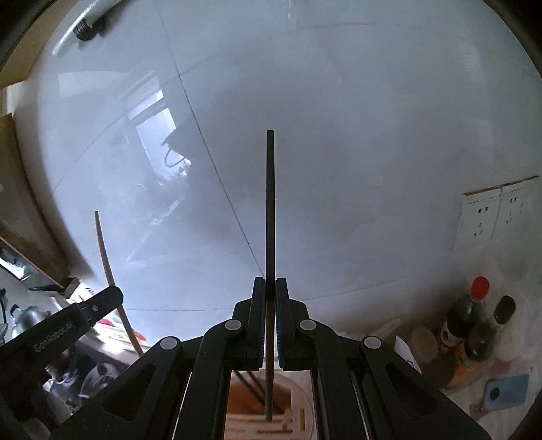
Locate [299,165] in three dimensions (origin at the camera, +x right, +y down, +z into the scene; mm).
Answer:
(30, -65, 199)

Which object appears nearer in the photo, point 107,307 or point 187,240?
point 107,307

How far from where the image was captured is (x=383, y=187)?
0.20 m

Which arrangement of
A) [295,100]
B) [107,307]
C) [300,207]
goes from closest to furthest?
[107,307] → [295,100] → [300,207]

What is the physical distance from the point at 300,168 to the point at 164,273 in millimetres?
263

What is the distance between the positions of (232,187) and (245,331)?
0.17 metres

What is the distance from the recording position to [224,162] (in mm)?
206

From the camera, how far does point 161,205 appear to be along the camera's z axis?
0.24 meters

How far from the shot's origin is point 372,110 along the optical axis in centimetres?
15.8

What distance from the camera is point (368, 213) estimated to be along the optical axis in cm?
21.7

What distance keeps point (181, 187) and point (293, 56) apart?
186 mm

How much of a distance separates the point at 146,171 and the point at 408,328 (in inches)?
20.45

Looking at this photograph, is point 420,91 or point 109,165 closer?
point 420,91

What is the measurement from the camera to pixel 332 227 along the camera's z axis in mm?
231

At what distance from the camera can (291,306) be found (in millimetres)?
93

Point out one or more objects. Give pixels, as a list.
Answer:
- black chopstick (270, 202)
- blue phone (507, 392)
- wooden chopstick (106, 264)

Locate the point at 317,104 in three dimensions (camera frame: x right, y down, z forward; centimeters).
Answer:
(4.5, -11.6, 16.4)

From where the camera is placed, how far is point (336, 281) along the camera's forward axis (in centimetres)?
27.1
